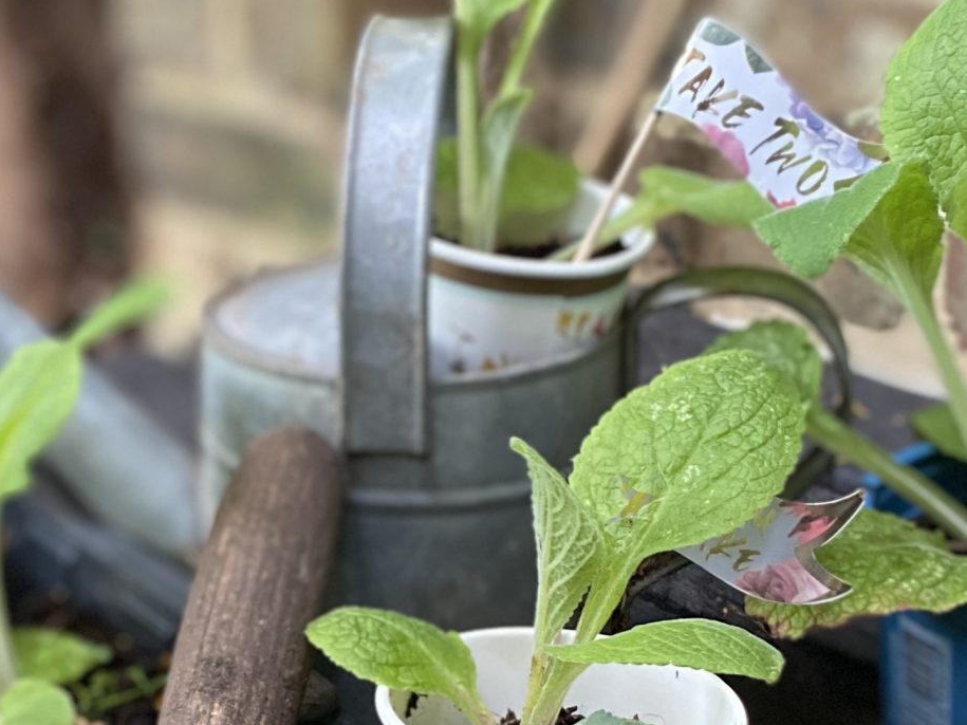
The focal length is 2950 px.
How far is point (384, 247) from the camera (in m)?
0.613
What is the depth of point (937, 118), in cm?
56.0
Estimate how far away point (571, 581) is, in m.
0.541
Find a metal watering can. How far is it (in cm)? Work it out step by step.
Position in the image: (389, 387)
Endpoints: (368, 30), (476, 625)
Apparent span = sqrt((476 - 368)^2 + (625 - 30)^2) = 605 px
True span ≈ 13.4 cm
Distance = focal length * true span / apparent span = 2950 * 13.4 / 605 = 65.3 cm
